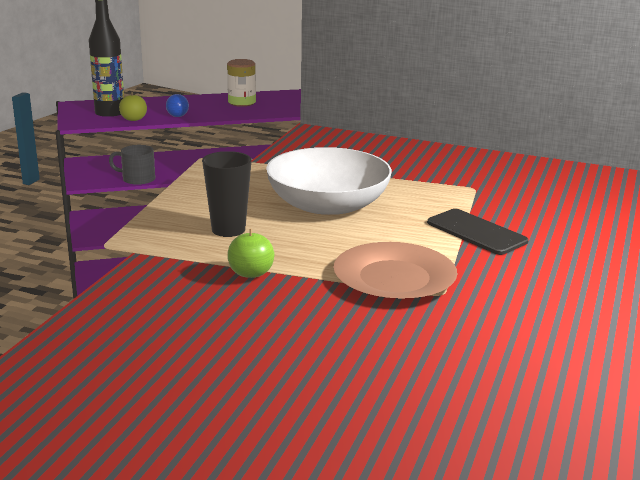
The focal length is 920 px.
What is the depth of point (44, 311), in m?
3.013
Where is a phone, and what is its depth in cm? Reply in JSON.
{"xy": [478, 231], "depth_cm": 137.5}
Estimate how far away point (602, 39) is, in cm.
161.5
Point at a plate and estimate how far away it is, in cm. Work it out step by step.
Position in the image: (395, 270)
Endpoints: (334, 270), (456, 270)
Span in the image = 456 - 334 = 122 px
Physical span ≈ 16.5 cm
Depth = focal length * physical span / span in the image = 920 * 16.5 / 122 = 124.4 cm
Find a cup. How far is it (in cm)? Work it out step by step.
Position in the image: (227, 191)
Endpoints: (227, 151), (227, 236)
Span in the image = 236 - 151 = 85 px
Physical span ≈ 12.6 cm
Depth = focal length * physical span / span in the image = 920 * 12.6 / 85 = 136.4 cm
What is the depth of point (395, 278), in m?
1.242
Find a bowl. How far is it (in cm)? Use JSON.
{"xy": [328, 177], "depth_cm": 153.5}
